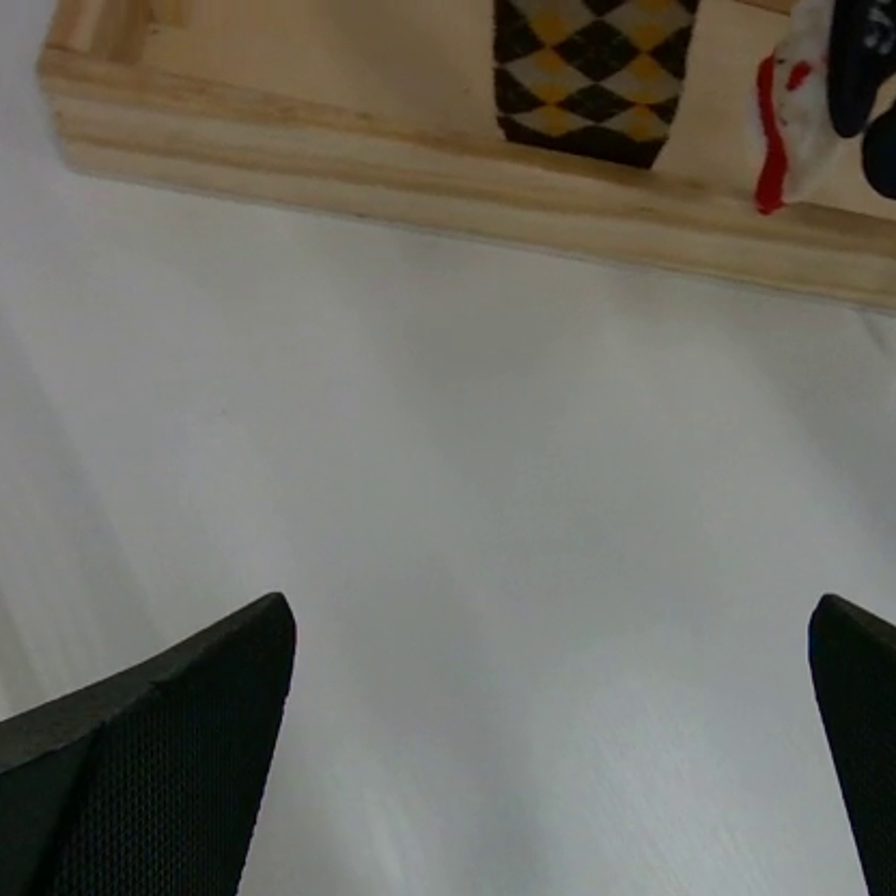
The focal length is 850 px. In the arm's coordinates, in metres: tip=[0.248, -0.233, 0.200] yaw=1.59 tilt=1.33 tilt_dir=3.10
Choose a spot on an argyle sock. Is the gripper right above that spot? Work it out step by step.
Argyle sock: at (589, 70)
Spot straight below the gripper: (434, 781)
Error right in the image ≈ 0.031 m
Error up in the image ≈ 0.243 m
Image right, in the arm's axes = (cos(yaw), sin(yaw)) = (cos(1.59), sin(1.59)) = (-0.019, 1.000)
Image up, in the arm's axes = (-sin(yaw), cos(yaw)) = (-1.000, -0.019)
Move = error right × image right + error up × image up = 0.031 × (-0.019, 1.000) + 0.243 × (-1.000, -0.019) = (-0.244, 0.026) m
Target = tip + move = (0.248, -0.233) + (-0.244, 0.026) = (0.004, -0.207) m
Distance to move = √((-0.244)² + 0.026²) = 0.245 m
Lined up (within 0.02 m)? 0.245 ≥ 0.02, so no
